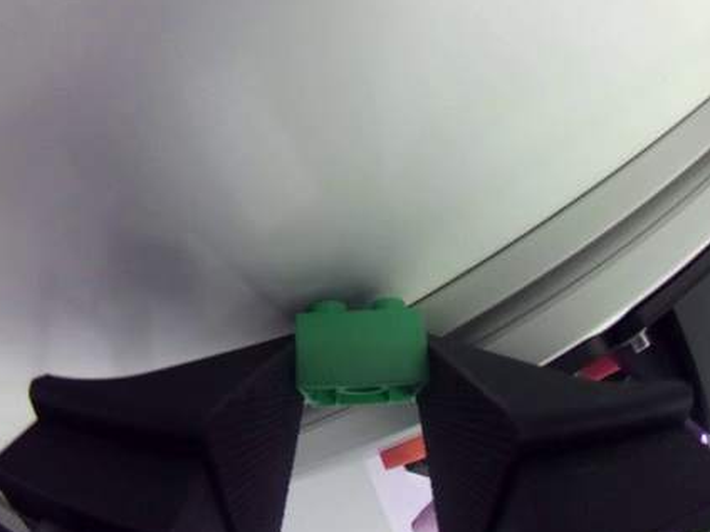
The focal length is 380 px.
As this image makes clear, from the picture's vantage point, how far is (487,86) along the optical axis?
0.058m

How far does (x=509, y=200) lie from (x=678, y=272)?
0.197 feet

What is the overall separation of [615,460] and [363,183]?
62mm

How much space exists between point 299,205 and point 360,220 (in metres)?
0.015

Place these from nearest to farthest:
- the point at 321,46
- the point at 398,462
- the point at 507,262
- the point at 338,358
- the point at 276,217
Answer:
the point at 321,46, the point at 276,217, the point at 338,358, the point at 507,262, the point at 398,462

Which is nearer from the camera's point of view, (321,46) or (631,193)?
(321,46)

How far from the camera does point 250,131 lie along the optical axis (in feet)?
0.170

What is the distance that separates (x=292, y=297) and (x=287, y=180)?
4.1 centimetres

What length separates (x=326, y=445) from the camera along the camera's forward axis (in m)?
0.128

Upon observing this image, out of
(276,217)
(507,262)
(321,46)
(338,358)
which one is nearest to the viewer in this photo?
(321,46)

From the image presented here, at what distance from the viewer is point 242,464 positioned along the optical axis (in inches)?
2.16

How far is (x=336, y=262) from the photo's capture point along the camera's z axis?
89 millimetres

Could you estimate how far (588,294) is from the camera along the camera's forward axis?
0.097m

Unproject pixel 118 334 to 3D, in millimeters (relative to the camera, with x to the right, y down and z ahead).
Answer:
(-61, 19, 83)

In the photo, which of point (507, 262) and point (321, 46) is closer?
point (321, 46)

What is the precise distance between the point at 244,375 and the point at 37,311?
54 millimetres

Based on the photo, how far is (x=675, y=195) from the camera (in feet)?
0.288

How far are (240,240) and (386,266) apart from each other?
0.133 ft

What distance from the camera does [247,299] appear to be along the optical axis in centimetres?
8.9

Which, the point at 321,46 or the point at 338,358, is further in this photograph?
the point at 338,358

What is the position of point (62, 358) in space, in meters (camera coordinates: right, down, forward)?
(-0.084, 0.028, 0.084)

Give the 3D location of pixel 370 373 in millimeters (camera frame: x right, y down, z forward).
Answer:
(4, 27, 91)

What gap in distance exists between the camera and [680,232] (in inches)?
3.29
